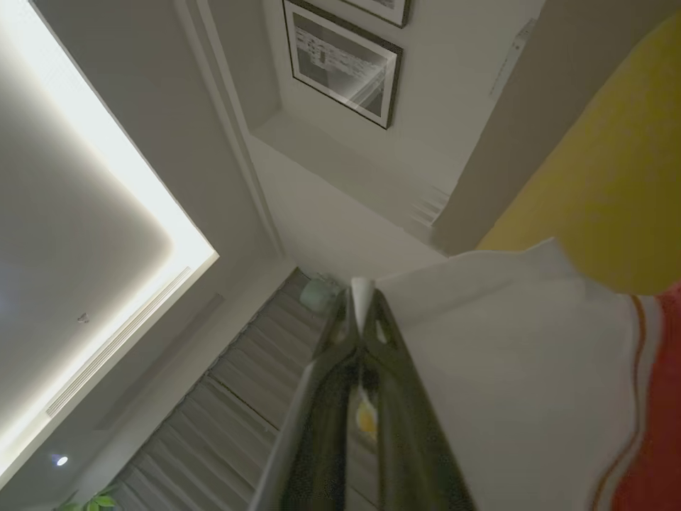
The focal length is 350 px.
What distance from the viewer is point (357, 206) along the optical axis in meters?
1.991

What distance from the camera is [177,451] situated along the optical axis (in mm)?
3142

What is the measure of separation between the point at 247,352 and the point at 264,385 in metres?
0.383

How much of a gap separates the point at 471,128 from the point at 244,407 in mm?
3049

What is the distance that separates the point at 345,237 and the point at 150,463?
2.789m

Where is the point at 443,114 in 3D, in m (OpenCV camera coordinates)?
(0.450, -0.617, 1.514)

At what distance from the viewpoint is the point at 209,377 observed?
340.9 cm

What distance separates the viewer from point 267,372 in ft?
11.086

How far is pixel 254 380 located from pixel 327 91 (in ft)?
8.819

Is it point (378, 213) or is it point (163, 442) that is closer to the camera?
point (378, 213)

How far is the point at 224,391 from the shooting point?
332.9cm

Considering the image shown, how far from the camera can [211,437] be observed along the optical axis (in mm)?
3169

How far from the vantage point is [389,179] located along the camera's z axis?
1977mm

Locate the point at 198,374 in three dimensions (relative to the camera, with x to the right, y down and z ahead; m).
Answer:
(-1.371, 1.151, 3.348)

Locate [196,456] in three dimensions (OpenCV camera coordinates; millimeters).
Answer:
(-1314, 1842, 3108)

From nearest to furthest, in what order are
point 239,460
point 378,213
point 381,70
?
point 381,70
point 378,213
point 239,460

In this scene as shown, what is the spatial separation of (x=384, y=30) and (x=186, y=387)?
3.323 m

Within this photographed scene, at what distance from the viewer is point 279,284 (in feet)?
12.108

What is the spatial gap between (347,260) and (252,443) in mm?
1924

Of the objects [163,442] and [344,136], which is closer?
[344,136]

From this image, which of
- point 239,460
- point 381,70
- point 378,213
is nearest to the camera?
point 381,70

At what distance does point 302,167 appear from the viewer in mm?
2086
